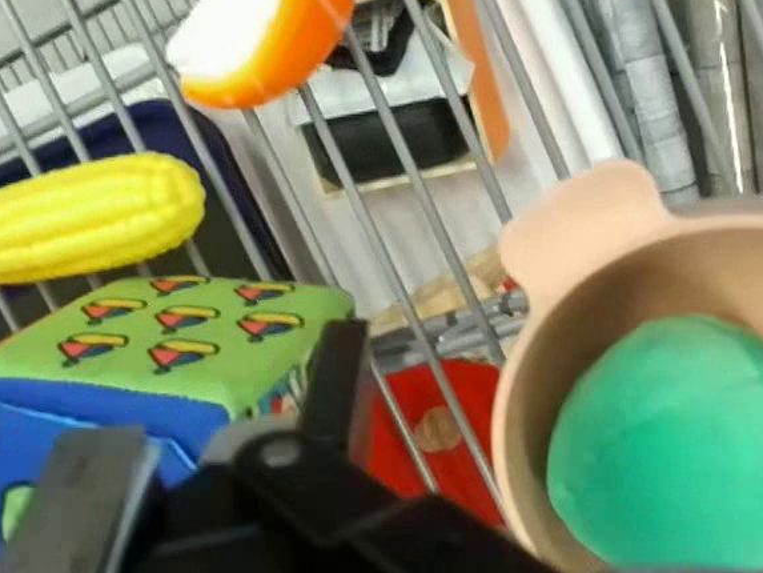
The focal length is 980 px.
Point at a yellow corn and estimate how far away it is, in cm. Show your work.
Pixel: (89, 217)
Edge pixels: (63, 169), (84, 273)
Size in pixels = √((84 - 63)² + (273 - 169)²) = 106 px
Physical size ≈ 3.1 cm
Distance = focal length × physical size / size in pixels = 980 × 3.1 / 106 = 28.7 cm
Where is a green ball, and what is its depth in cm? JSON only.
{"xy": [687, 444], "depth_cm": 20.9}
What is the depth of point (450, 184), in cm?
70.2
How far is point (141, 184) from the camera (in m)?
0.271
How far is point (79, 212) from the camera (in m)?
0.276
